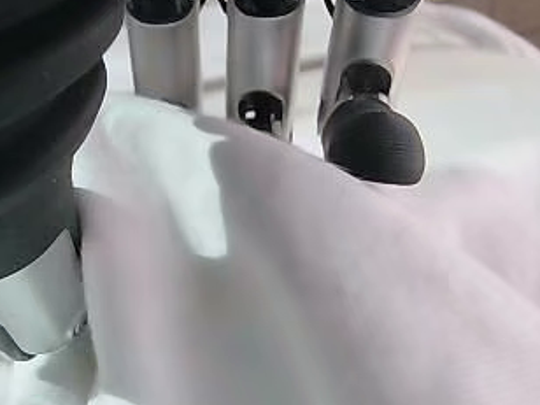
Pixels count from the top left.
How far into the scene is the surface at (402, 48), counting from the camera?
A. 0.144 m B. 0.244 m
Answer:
A. 0.144 m
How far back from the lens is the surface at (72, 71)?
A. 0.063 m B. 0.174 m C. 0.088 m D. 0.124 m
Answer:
A. 0.063 m
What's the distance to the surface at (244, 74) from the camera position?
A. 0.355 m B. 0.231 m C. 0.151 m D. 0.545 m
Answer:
C. 0.151 m
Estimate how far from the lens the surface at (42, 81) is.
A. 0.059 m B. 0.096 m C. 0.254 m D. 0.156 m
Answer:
A. 0.059 m
